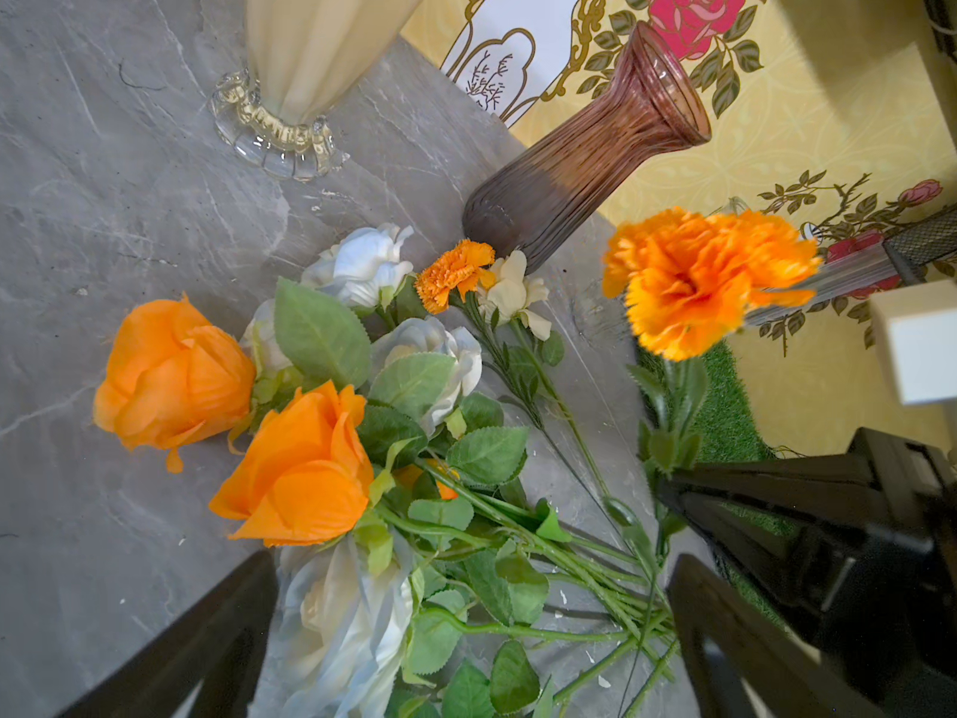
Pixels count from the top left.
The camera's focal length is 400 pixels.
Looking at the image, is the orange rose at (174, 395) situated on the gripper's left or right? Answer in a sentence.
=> To reach the orange rose at (174, 395), the hand has to go left.
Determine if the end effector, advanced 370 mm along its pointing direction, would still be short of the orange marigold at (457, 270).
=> no
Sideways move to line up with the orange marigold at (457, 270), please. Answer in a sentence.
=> The side-to-side move that centers the gripper on the orange marigold at (457, 270) is 7 mm to the left.
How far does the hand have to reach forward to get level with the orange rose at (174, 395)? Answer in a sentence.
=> Along where the gripper points, the separation between its tips and the orange rose at (174, 395) is 82 mm.
